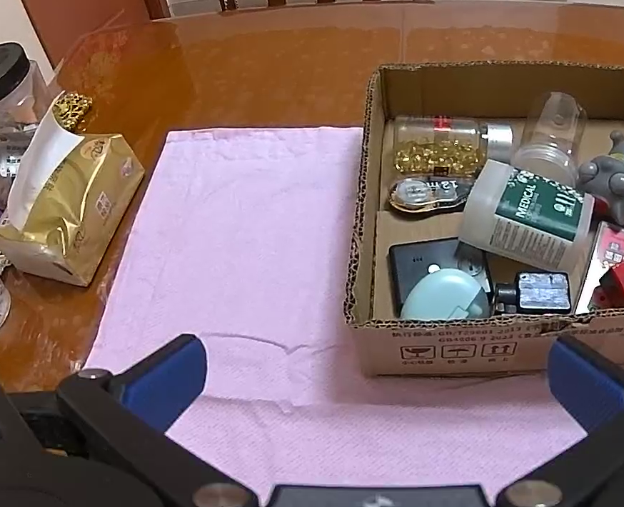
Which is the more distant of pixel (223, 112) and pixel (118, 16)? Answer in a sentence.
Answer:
In terms of distance to the camera, between pixel (223, 112) and pixel (118, 16) the larger belongs to pixel (118, 16).
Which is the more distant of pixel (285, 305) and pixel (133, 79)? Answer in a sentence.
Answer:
In terms of distance to the camera, between pixel (285, 305) and pixel (133, 79) the larger belongs to pixel (133, 79).
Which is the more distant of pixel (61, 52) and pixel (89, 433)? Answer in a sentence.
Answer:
In terms of distance to the camera, between pixel (61, 52) and pixel (89, 433) the larger belongs to pixel (61, 52).
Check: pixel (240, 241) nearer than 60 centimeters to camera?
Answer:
Yep
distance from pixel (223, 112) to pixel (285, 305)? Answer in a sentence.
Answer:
Pixel (223, 112) and pixel (285, 305) sit about 24.7 centimeters from each other.
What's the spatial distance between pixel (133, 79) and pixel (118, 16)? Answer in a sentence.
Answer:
distance from pixel (133, 79) to pixel (118, 16) is roughly 163.1 centimeters
